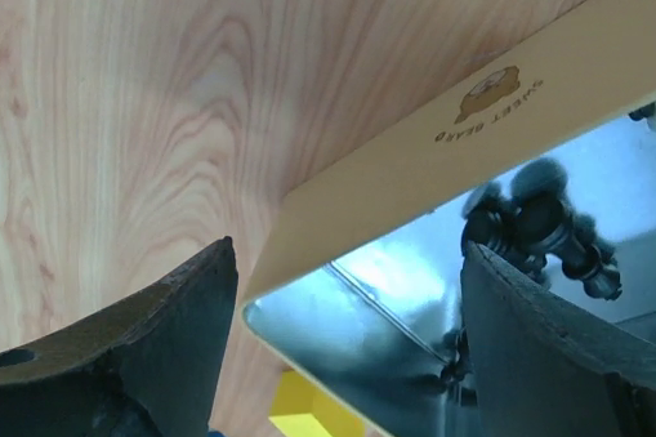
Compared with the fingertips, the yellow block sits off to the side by 1.7 cm to the left.
